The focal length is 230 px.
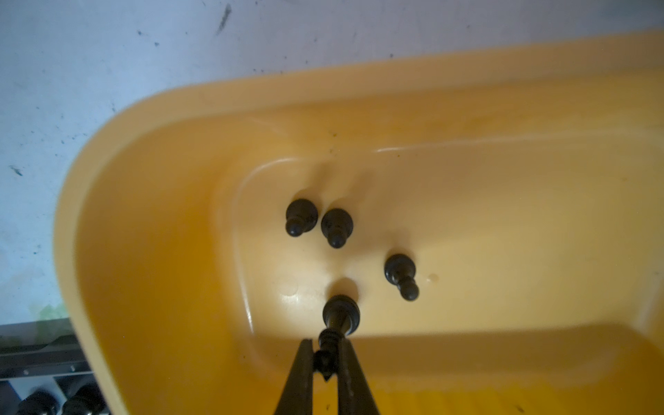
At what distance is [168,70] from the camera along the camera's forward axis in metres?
0.105

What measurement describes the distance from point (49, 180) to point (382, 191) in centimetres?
17.4

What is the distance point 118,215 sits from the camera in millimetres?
64

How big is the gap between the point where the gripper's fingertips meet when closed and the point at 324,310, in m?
0.031

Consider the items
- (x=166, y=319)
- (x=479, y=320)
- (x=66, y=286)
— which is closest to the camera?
(x=66, y=286)

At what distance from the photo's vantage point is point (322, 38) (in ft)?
0.322

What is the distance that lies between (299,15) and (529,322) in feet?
0.604

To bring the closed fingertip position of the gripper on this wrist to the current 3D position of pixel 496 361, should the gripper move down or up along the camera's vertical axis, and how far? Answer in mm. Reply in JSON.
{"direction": "down", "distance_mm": 28}

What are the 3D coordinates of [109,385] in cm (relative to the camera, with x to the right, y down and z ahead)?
(-6.6, 4.7, 7.1)

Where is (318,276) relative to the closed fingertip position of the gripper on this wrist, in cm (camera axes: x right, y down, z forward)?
(-0.3, -2.2, 3.2)

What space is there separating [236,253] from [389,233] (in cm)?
8.0

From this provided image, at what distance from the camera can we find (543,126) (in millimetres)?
97

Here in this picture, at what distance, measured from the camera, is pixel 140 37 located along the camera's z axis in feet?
0.334

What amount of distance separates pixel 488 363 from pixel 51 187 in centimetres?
26.2

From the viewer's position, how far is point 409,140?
0.102 meters

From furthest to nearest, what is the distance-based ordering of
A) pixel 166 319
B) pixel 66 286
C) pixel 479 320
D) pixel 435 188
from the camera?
pixel 479 320 → pixel 435 188 → pixel 166 319 → pixel 66 286

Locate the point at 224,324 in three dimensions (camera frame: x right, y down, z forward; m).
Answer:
(-0.053, 0.052, 0.123)

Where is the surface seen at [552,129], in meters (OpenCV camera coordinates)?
(0.096, -0.036, 0.098)

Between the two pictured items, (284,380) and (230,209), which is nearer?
(230,209)

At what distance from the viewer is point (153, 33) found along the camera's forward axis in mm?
101

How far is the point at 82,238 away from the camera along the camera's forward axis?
0.058 m

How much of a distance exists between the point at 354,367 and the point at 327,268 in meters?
0.054

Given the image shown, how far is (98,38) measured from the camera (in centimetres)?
10.3

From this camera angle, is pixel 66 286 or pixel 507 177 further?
pixel 507 177

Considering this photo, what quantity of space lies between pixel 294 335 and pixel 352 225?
2.89 inches

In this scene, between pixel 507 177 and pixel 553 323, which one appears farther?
pixel 553 323

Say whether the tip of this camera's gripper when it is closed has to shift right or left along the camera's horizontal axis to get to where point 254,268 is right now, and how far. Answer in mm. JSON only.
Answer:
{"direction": "left", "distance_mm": 38}
